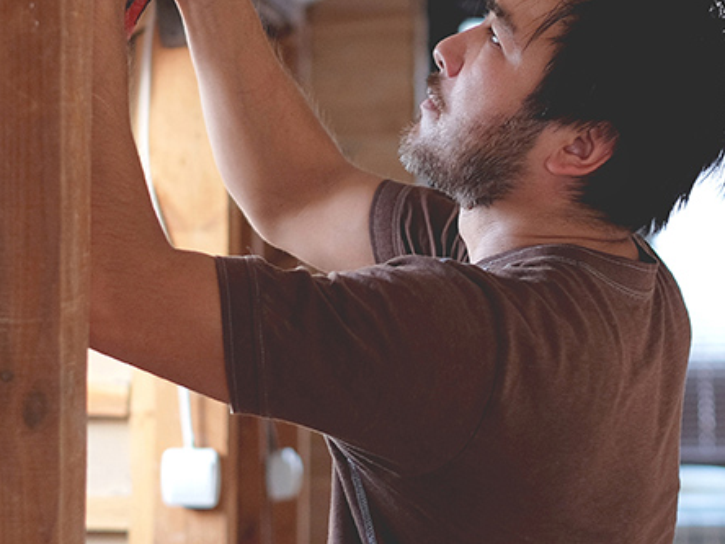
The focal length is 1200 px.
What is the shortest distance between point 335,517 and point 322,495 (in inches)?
77.3

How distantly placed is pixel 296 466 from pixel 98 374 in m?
0.46

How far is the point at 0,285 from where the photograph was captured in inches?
30.2

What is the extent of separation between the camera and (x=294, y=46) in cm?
247

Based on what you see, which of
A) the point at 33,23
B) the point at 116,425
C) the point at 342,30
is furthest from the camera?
the point at 342,30

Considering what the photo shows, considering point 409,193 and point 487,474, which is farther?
point 409,193

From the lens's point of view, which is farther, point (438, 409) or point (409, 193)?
point (409, 193)

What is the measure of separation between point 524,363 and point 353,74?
2.06m

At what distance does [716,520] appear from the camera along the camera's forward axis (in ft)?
10.1

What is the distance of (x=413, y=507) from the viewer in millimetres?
1041

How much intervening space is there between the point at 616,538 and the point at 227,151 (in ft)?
1.98

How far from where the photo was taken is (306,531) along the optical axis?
286cm

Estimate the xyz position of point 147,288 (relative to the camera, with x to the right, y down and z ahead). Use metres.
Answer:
(-0.15, 0.01, 0.86)

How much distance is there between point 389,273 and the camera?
0.93 m

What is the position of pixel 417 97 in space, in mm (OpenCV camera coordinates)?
(136, -437, 2985)

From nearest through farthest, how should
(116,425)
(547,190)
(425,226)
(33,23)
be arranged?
(33,23) < (547,190) < (425,226) < (116,425)

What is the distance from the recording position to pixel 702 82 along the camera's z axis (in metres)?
1.23

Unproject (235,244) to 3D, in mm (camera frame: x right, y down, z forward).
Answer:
(-206, -46, 1944)

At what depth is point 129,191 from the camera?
89 centimetres

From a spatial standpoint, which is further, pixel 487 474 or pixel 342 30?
pixel 342 30

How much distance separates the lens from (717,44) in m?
1.24

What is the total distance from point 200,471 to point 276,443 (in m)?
0.60

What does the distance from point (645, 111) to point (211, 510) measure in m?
1.07
